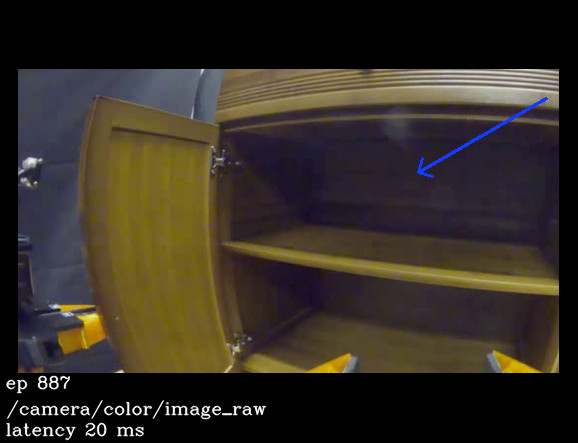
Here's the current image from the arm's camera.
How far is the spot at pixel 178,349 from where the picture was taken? Approximately 19.0 inches.
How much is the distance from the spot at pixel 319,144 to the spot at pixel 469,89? About 19.1 inches.
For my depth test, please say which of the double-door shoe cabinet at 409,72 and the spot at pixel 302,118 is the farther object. Looks like the spot at pixel 302,118.
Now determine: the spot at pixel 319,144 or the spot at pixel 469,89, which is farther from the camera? It's the spot at pixel 319,144.
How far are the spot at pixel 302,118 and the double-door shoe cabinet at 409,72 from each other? Best guess: 6.4 inches.
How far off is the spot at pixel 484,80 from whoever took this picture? Roughly 10.6 inches from the viewpoint.
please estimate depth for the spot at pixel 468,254 I'd say 16.8 inches.
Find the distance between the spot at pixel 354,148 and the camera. It's 29.0 inches away.
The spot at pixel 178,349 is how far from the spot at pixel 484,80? About 24.7 inches.
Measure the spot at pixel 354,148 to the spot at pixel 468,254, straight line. About 16.6 inches.
